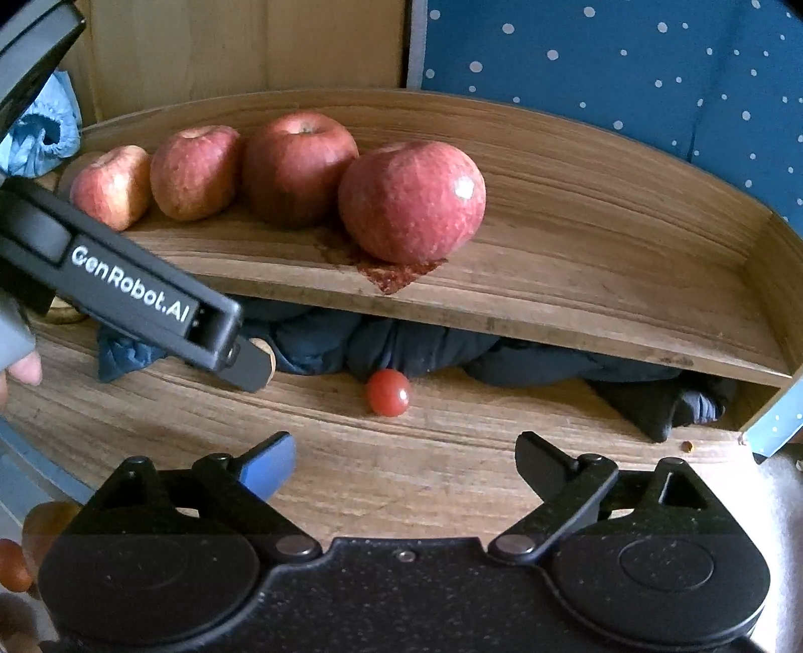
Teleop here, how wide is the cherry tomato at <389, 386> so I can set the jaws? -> Approx. 23 millimeters
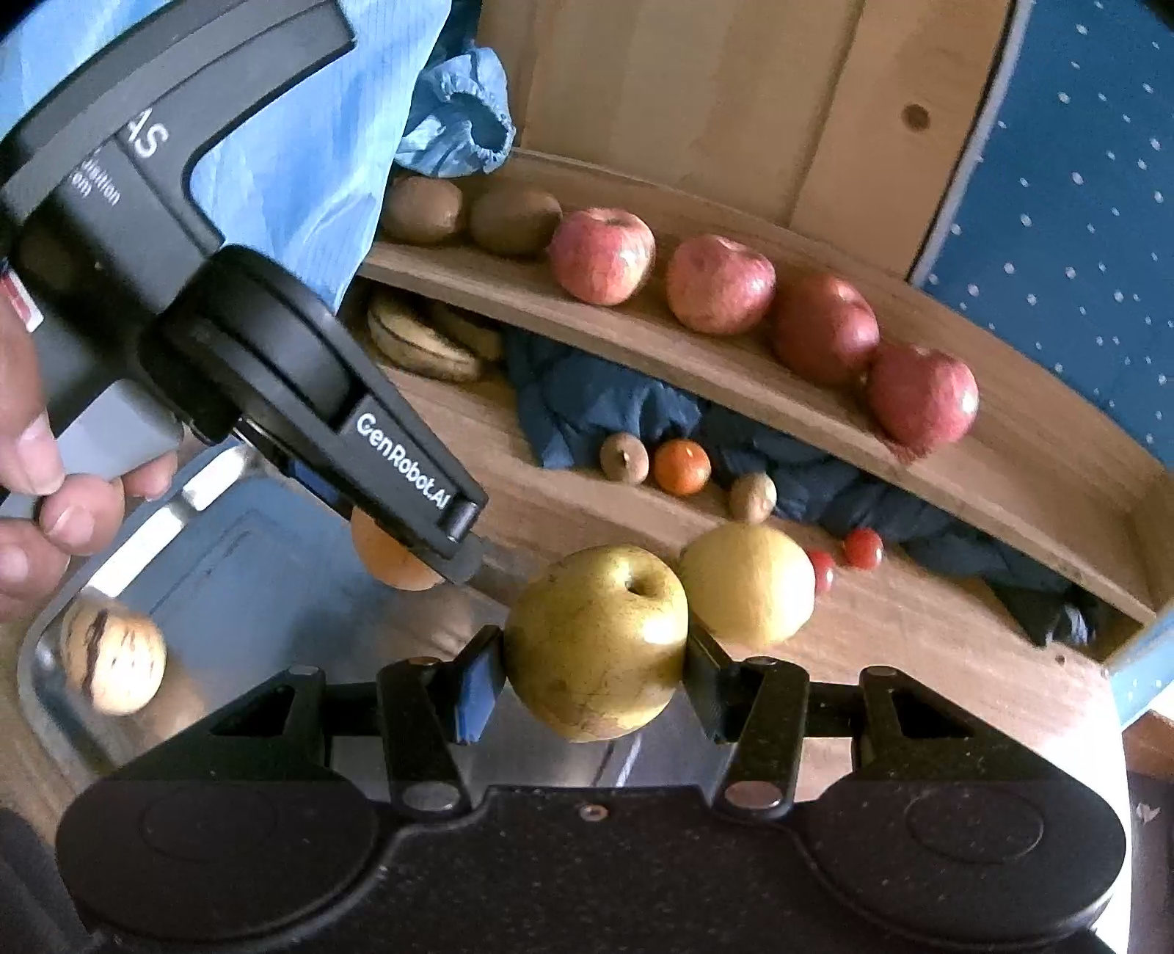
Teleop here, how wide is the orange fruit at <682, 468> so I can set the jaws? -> Approx. 33 millimeters
